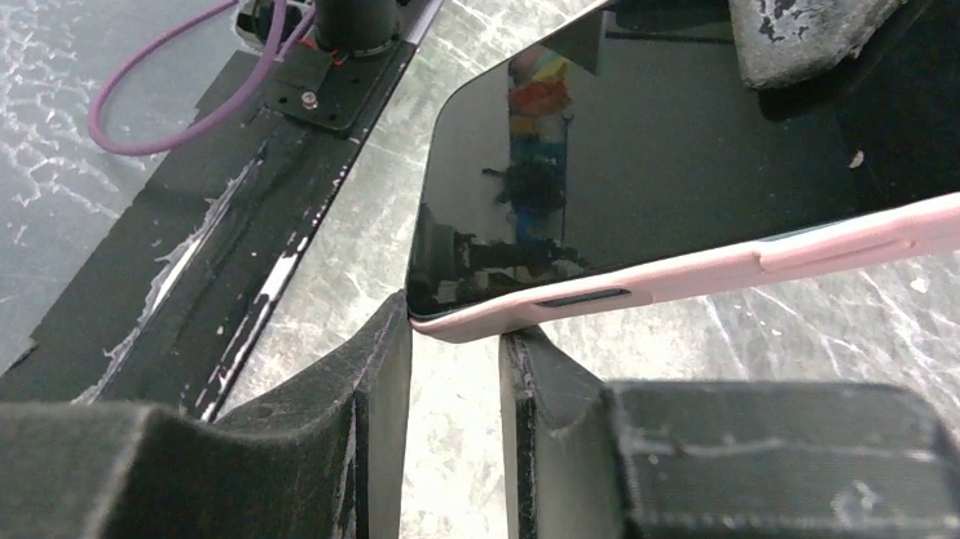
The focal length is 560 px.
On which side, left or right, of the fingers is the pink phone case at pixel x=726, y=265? right
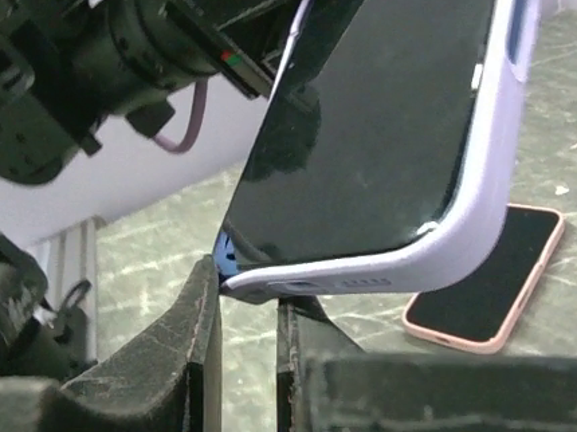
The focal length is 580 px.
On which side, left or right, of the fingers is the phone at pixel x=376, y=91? right
